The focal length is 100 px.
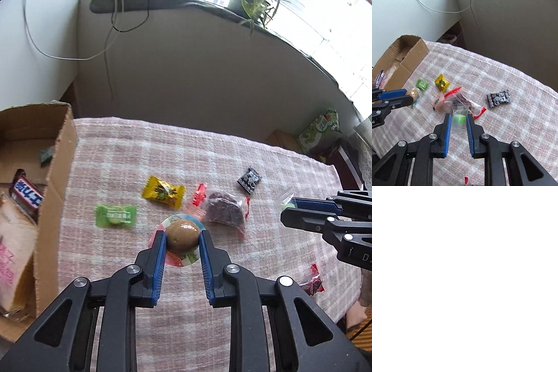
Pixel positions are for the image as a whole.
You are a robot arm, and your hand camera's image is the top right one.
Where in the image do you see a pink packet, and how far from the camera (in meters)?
(438, 102), 0.210 meters

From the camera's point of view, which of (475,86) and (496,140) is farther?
(475,86)

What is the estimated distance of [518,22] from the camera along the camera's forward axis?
1.293 ft

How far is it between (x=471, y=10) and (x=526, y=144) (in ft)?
2.29

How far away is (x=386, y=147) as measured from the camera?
0.20 m

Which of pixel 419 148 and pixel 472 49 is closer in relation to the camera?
pixel 419 148

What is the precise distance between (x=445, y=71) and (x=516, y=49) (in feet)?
1.82

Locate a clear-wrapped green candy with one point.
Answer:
[459, 119]

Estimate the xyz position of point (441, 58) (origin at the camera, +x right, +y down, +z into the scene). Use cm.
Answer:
(-6.8, -10.3, 28.1)

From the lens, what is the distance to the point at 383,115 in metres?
0.10

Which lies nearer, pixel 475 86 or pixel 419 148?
pixel 419 148

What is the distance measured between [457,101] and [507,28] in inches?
21.85

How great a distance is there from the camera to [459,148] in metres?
0.18

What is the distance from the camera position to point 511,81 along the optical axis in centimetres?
21.8

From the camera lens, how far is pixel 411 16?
1.014 ft

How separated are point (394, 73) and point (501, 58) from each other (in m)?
0.74

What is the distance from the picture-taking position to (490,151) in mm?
61

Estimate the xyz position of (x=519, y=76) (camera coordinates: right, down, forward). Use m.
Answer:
(0.133, -0.040, 0.218)

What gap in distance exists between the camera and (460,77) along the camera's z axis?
0.24m
